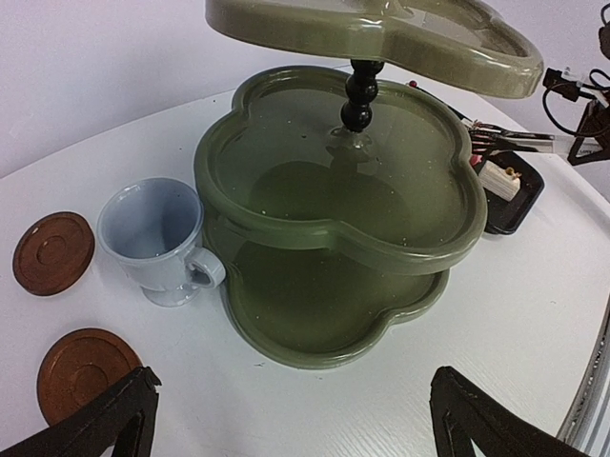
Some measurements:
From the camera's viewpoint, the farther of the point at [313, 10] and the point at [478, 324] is the point at [478, 324].
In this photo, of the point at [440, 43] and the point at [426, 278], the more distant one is the point at [426, 278].
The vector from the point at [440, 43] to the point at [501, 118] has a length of 28.0 inches.
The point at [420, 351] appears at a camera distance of 11.0 inches.
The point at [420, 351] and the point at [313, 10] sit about 11.4 inches from each other.
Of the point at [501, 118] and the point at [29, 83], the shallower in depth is the point at [29, 83].
